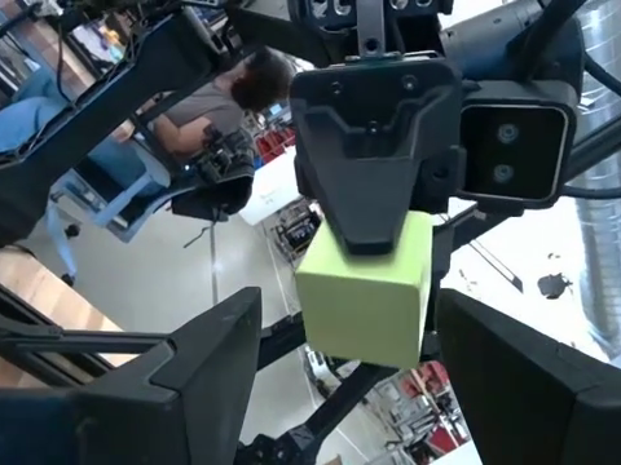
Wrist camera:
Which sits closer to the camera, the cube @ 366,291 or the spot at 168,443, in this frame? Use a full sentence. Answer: Between the cube @ 366,291 and the spot at 168,443, the lens is nearest to the spot at 168,443.
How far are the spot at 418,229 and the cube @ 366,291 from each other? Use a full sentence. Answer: The straight-line distance between the spot at 418,229 and the cube @ 366,291 is 29 mm.
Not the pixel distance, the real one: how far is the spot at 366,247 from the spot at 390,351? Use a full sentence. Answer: The 3D distance between the spot at 366,247 and the spot at 390,351 comes to 33 mm.
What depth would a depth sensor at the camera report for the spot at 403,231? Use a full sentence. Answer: In camera coordinates, the spot at 403,231 has a depth of 135 mm.
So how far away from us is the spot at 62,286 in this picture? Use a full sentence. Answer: The photo places the spot at 62,286 at a depth of 652 mm.
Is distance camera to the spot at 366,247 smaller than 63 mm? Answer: Nope
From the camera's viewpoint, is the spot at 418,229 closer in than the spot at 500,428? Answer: Nope
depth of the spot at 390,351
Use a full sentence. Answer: The photo places the spot at 390,351 at a depth of 129 mm.
